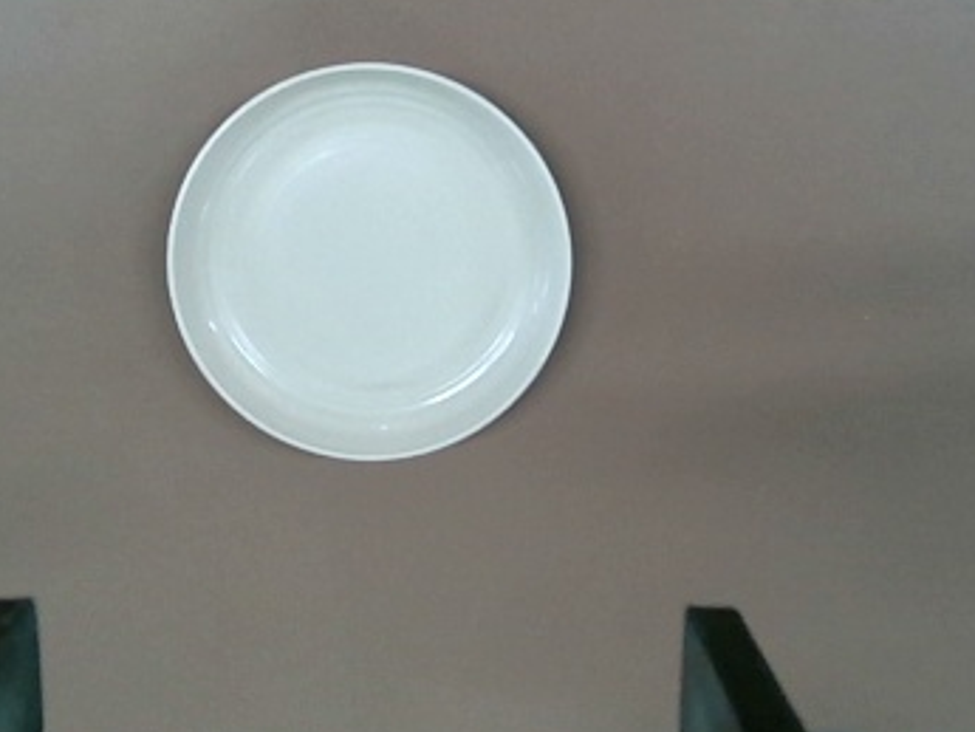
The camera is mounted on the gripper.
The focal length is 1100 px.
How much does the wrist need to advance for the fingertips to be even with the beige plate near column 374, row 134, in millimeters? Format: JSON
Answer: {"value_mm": 392}
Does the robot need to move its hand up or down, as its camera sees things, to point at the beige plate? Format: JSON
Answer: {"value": "up"}
